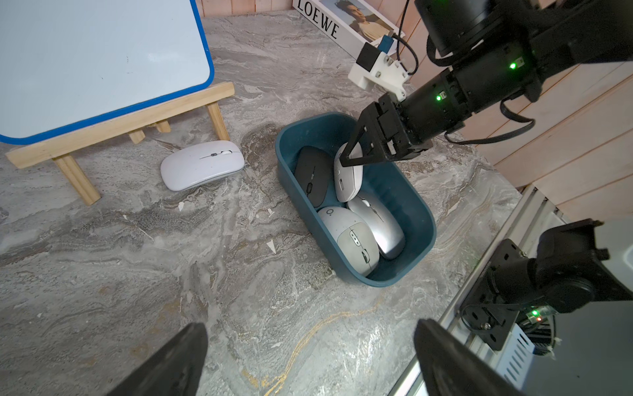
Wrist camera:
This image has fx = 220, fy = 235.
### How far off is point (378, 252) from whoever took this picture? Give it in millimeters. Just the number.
306

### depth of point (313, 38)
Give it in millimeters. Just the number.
547

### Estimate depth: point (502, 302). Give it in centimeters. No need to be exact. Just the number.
34

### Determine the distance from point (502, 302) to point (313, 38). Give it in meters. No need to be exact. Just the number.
0.63

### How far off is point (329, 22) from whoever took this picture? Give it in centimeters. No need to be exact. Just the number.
55

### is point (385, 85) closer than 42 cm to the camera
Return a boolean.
true

